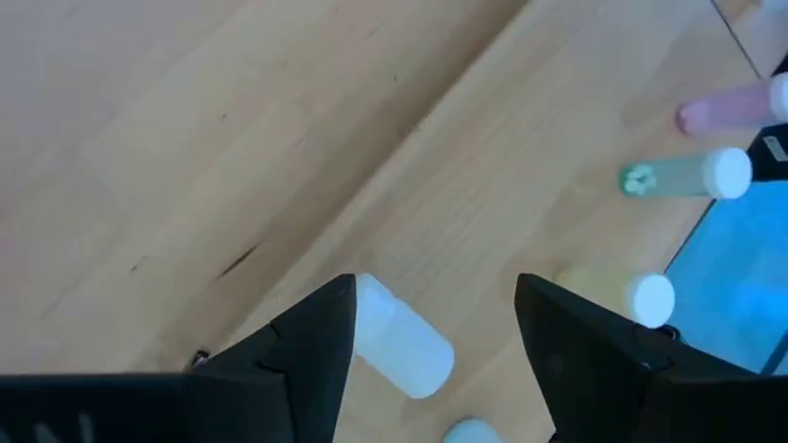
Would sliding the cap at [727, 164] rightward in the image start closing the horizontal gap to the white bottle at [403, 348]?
No
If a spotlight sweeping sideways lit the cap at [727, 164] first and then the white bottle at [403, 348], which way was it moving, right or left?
Left
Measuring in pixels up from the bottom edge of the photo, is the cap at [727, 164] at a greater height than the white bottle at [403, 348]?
Yes
